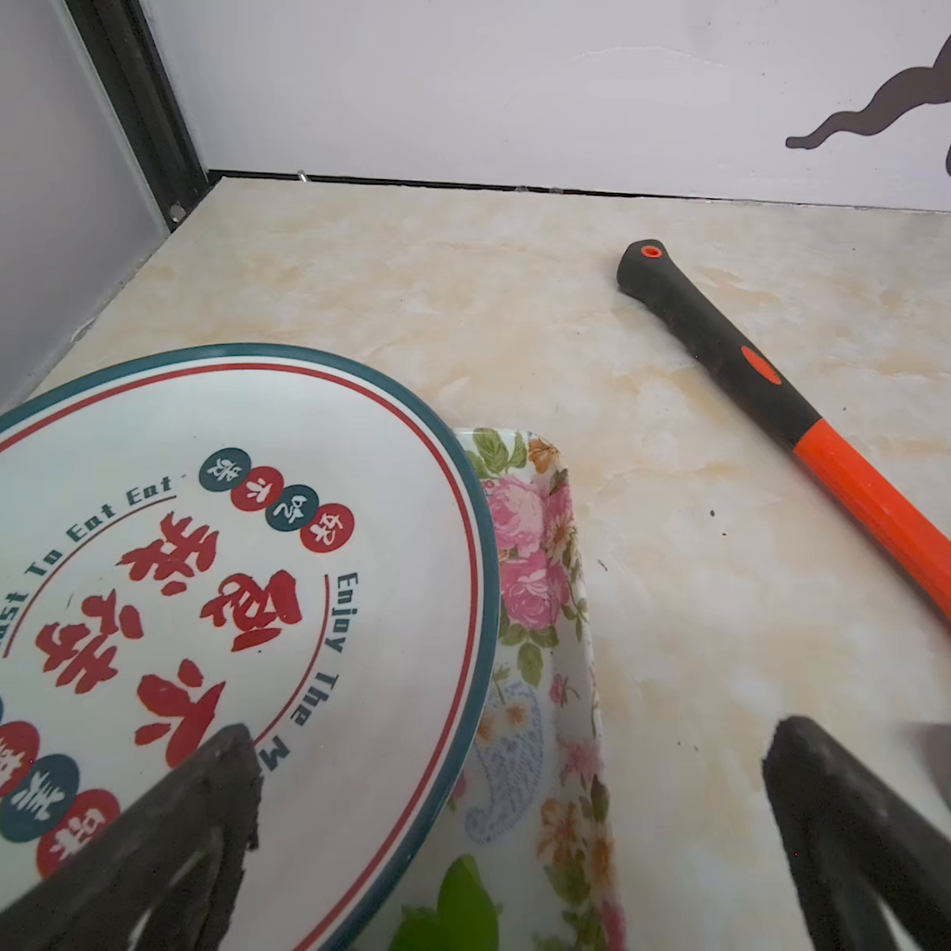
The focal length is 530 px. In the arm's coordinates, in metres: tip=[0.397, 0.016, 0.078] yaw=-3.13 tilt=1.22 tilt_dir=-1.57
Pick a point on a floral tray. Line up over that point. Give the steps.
Floral tray: at (509, 880)
Spot straight below the gripper: (503, 823)
Error right in the picture ≈ 0.001 m
Error up in the picture ≈ -0.010 m
Picture right, in the arm's axes = (cos(yaw), sin(yaw)) = (cos(-3.13), sin(-3.13)) = (-1.000, -0.012)
Picture up, in the arm's axes = (-sin(yaw), cos(yaw)) = (0.012, -1.000)
Move = error right × picture right + error up × picture up = 0.001 × (-1.000, -0.012) + (-0.010) × (0.012, -1.000) = (-0.001, 0.010) m
New position = tip + move = (0.397, 0.016) + (-0.001, 0.010) = (0.396, 0.026) m
Length of the move = √((-0.001)² + 0.010²) = 0.010 m
Lined up before the move (within 0.02 m)? 0.010 < 0.02, so yes
